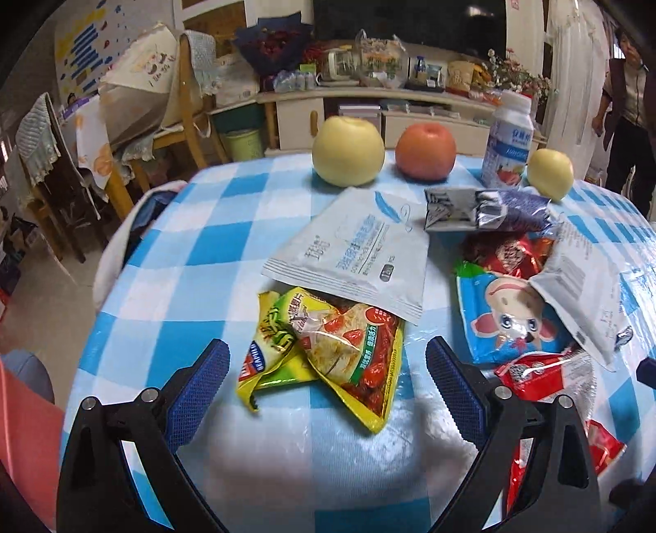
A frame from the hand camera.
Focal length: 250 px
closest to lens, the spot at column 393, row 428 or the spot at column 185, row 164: The spot at column 393, row 428.
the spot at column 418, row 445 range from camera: 99 millimeters.
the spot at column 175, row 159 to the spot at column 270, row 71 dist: 942 millimeters.
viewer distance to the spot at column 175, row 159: 1429 millimeters.
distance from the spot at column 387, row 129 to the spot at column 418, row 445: 1343 millimeters.
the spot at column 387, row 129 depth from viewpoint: 1134 millimeters.
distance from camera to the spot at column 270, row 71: 980 millimeters.
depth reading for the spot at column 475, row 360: 114 millimeters.
